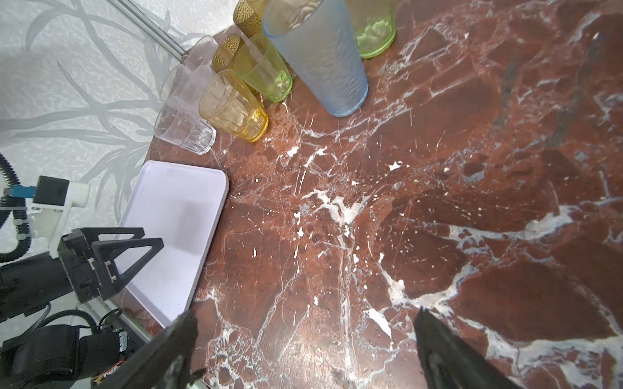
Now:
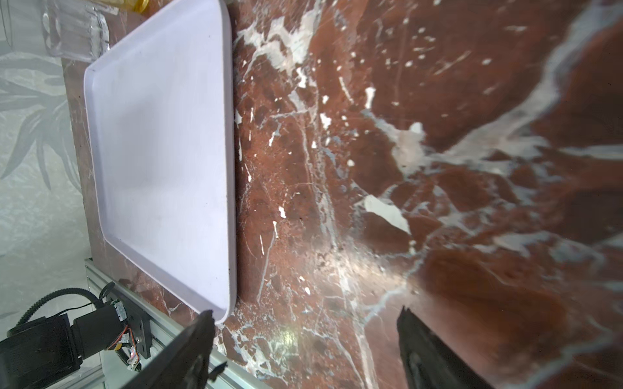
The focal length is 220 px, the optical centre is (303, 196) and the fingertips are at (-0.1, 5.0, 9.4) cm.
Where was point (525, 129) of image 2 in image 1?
[445, 302]
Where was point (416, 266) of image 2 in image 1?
[392, 358]
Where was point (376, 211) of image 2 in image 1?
[374, 319]
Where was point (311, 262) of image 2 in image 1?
[328, 340]
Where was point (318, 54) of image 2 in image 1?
[358, 224]
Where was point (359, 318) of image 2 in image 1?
[353, 386]
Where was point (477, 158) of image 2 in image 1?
[426, 307]
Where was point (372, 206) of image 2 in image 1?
[373, 315]
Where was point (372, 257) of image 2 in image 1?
[368, 346]
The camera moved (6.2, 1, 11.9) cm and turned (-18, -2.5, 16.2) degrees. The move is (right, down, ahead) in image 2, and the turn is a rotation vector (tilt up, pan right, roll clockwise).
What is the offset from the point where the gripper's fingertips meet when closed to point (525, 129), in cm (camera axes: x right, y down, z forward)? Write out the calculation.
Match in image 1: (445, 302)
Lens distortion: small
Corrected for the turn = (445, 302) rotated by (18, 2.5, -16.2) degrees = (463, 187)
Parallax in x = 463 − 525 = -62 px
Pixels from centre = 463 − 303 = 160 px
Depth = (focal length × move right − pixels from centre × move ahead) ÷ parallax = (220 × 6.2 − 160 × 11.9) ÷ (-62) = (1364 − 1904) ÷ (-62) = -540 ÷ (-62) = 8.7 cm
Right of the camera ≈ 8.8 cm
Down from the camera ≈ -2.5 cm
Offset = (right, down, depth) − fingertips = (8.8, -2.5, 8.7) − (-0.1, 5.0, 9.4) = (8.9, -7.5, -0.7) cm
Is that point where the fingertips would close? no
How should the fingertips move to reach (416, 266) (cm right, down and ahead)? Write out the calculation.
Match in image 1: (392, 358)
Lens distortion: small, but non-square pixels can throw off triangulation
Depth ≈ 11.2 cm
Right of the camera ≈ 5.8 cm
Down from the camera ≈ 3.4 cm
Offset = (right, down, depth) − fingertips = (5.8, 3.4, 11.2) − (-0.1, 5.0, 9.4) = (5.9, -1.6, 1.8) cm
Is that point where the fingertips would close? no
